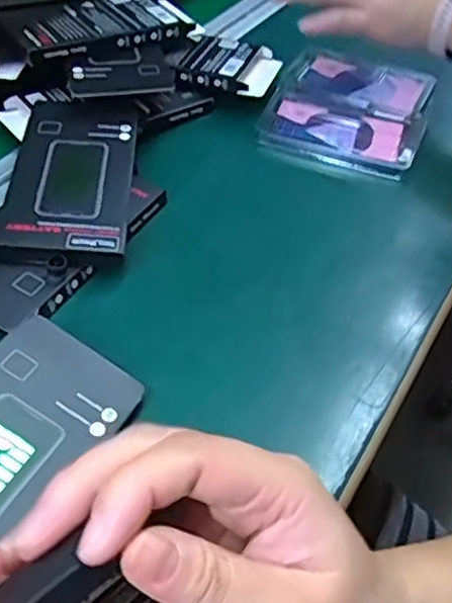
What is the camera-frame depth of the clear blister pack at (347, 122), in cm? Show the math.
Edge pixels: (270, 97), (425, 132)
Real size across the line of sight ≈ 13.5 cm
Apparent size = √((425 − 270)² + (132 − 97)²) = 159 px
Focal length ≈ 680 px
Distance from the camera = focal length × real size ÷ apparent size = 680 × 13.5 ÷ 159 = 57.7 cm
